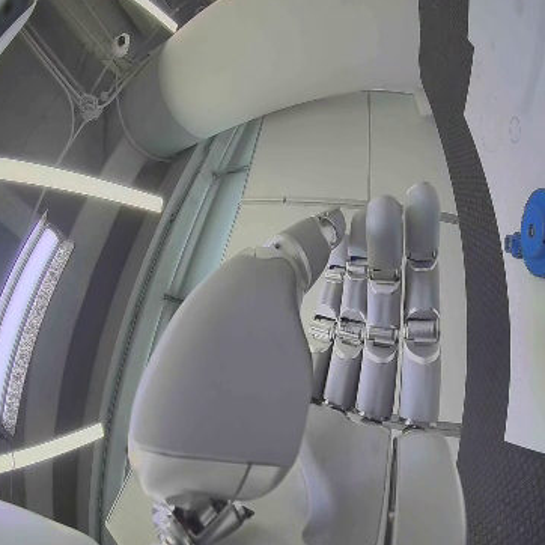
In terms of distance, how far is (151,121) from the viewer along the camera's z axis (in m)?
1.36

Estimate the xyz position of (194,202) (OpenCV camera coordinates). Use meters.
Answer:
(-0.795, -0.576, 1.983)

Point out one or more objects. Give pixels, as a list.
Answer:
- gear (541, 234)

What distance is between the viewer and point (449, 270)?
2.767 ft

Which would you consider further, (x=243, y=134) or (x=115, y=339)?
(x=243, y=134)

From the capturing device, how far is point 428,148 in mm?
1067

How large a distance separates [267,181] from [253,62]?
652 millimetres

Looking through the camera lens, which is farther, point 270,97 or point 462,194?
point 270,97

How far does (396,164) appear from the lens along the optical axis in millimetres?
1116

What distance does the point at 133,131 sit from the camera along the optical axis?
142.4 centimetres

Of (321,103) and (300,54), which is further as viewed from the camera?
(321,103)

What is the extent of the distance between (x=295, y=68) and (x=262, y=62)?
0.19 metres

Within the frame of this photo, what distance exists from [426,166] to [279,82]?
102.5 cm

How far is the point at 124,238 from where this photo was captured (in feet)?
4.83

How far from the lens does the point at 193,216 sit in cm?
196.7

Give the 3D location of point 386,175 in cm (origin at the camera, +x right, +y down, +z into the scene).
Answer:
(70.9, -49.9, 112.0)

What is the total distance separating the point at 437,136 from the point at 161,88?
1.98m

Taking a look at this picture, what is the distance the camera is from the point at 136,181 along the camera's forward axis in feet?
5.22
